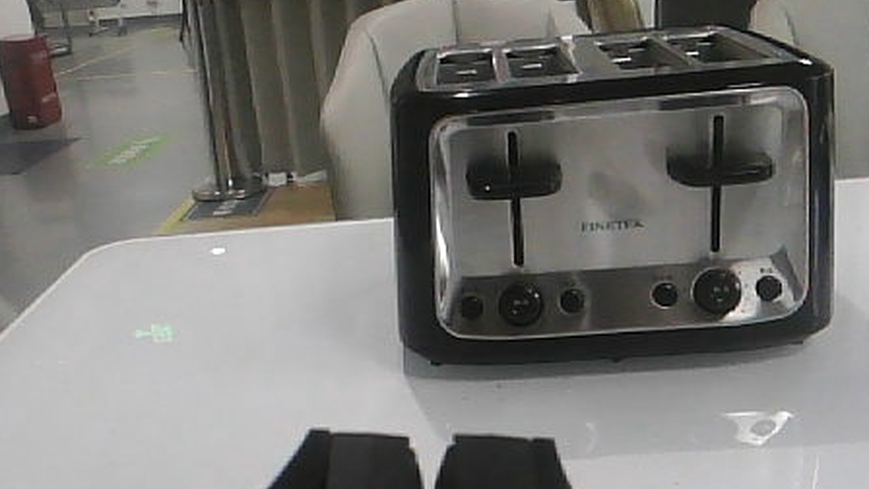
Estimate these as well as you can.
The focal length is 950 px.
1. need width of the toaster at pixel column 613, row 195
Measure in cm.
The width across the toaster at pixel column 613, row 195 works out to 25.0 centimetres.
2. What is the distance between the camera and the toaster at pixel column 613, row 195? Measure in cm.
The toaster at pixel column 613, row 195 is at a depth of 54.9 centimetres.
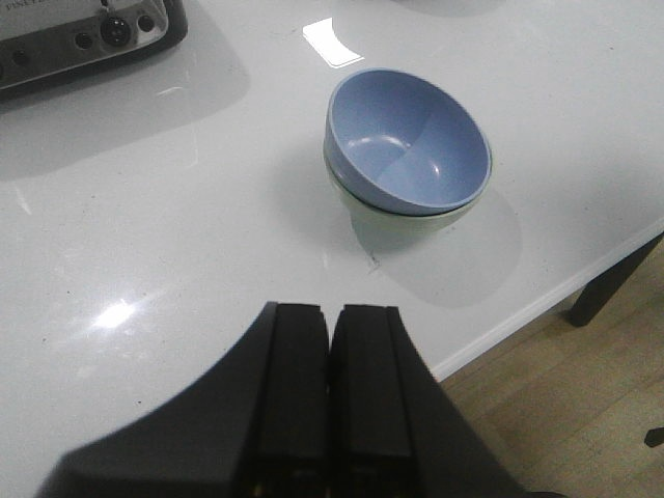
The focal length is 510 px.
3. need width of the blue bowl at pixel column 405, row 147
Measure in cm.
The width across the blue bowl at pixel column 405, row 147 works out to 13.1 centimetres.
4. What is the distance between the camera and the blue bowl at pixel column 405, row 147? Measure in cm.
The blue bowl at pixel column 405, row 147 is at a depth of 44.4 centimetres.
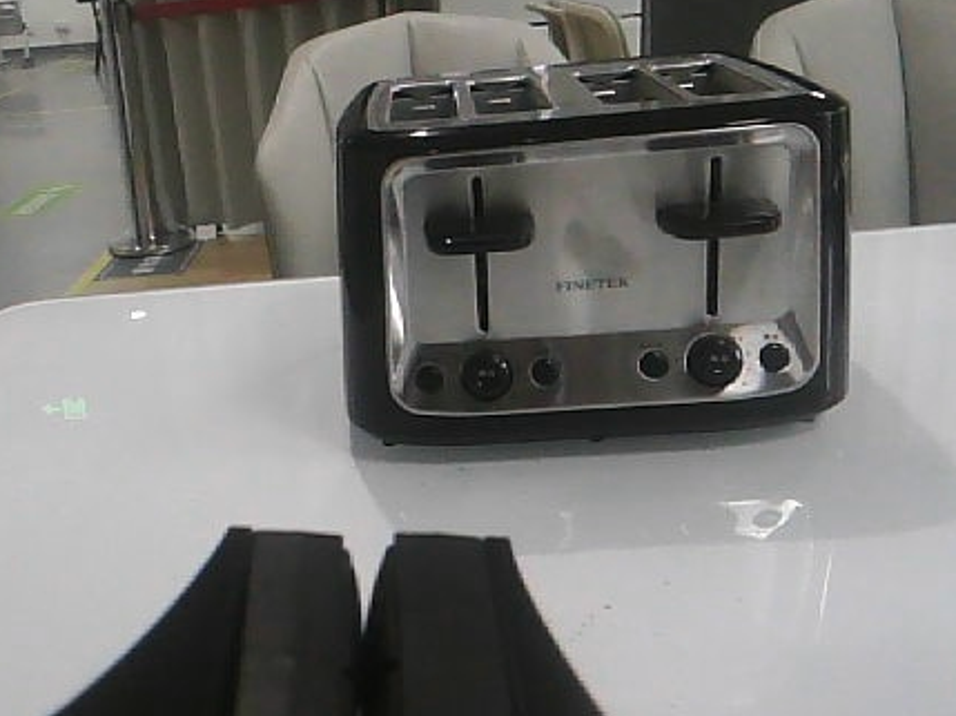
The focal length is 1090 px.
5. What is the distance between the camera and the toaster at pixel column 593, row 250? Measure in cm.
The toaster at pixel column 593, row 250 is at a depth of 54.7 centimetres.
